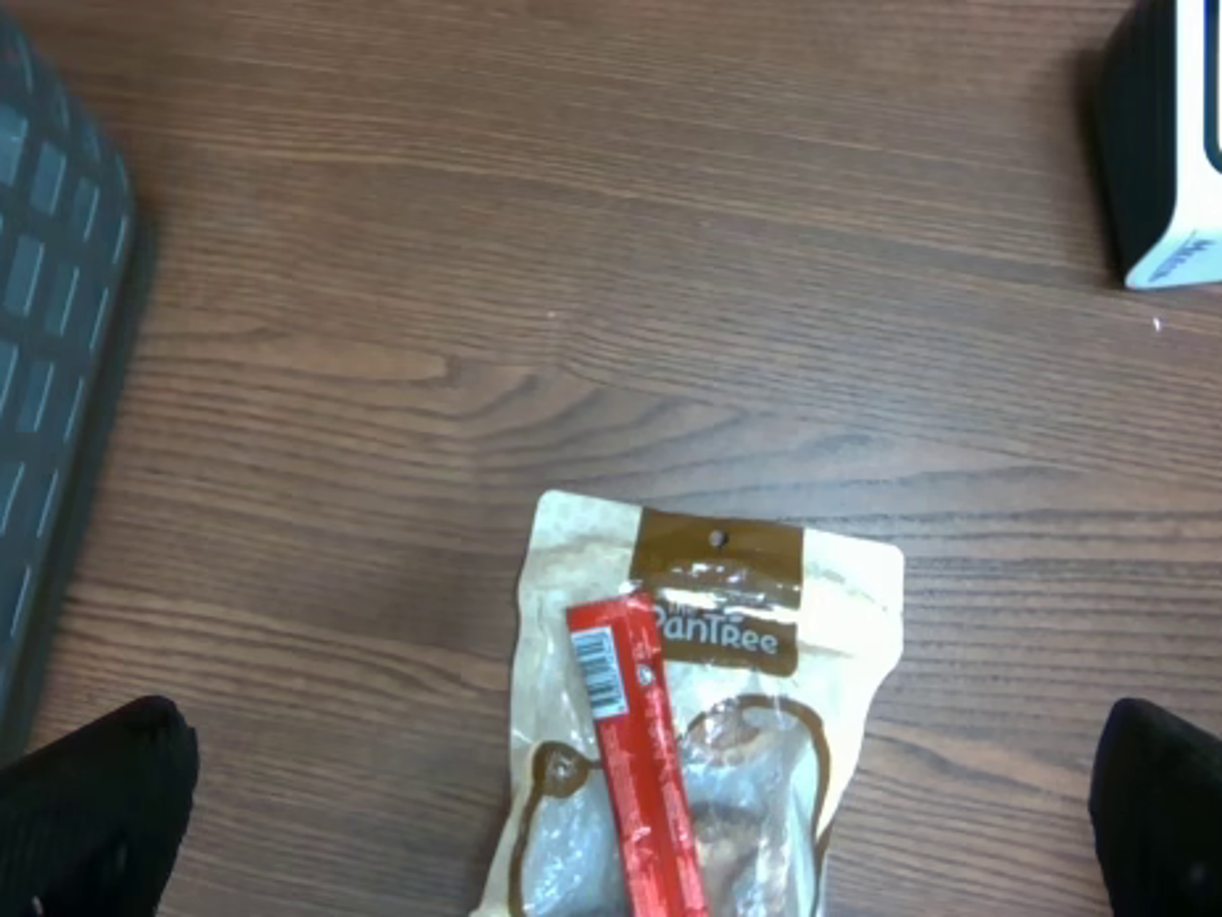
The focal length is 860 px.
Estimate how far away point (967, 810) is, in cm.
34.8
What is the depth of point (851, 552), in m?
0.361
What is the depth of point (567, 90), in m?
0.402
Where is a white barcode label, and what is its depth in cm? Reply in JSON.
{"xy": [591, 641], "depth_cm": 32.7}
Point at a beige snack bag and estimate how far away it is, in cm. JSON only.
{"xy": [778, 596], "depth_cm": 34.6}
